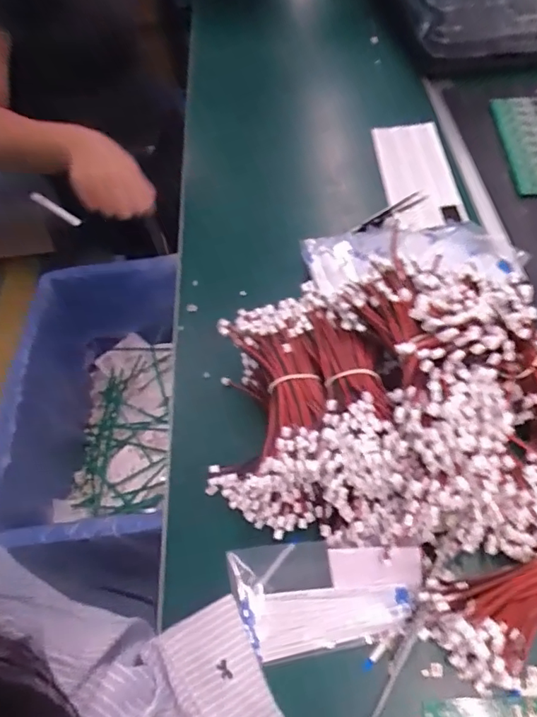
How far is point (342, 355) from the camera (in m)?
0.385
